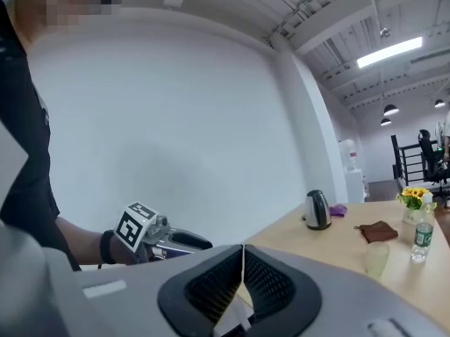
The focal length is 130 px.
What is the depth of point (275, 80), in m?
1.290
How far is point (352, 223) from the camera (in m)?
0.608
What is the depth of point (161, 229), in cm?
24.5
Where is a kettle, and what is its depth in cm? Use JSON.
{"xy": [317, 210], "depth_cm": 66.9}
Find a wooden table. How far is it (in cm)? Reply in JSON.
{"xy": [332, 240], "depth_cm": 54.5}
